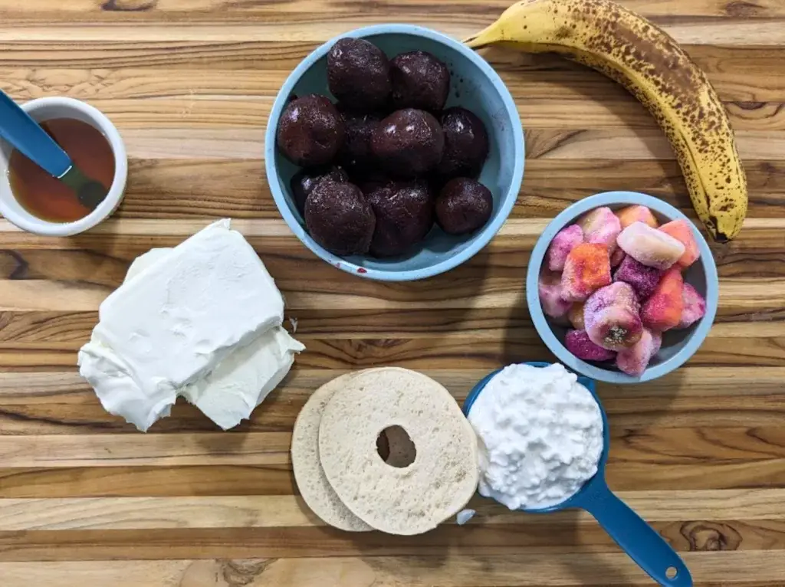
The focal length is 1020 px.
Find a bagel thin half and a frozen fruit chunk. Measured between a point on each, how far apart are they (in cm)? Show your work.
Bagel thin half: pixel (388, 482), depth ≈ 63.2 cm
Frozen fruit chunk: pixel (650, 246), depth ≈ 57.7 cm
Gap in the image plane ≈ 20.7 cm
Depth gap = 63.2 − 57.7 = 5.5 cm
Distance = √(gap in the image plane² + depth gap²) = √(20.7² + 5.5²) = 21.4 cm
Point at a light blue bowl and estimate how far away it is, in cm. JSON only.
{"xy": [464, 95], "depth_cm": 61.6}
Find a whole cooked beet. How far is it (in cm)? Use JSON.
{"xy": [400, 217], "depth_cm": 58.0}
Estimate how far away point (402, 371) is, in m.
0.638
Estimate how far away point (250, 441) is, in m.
0.654
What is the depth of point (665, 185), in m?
0.665
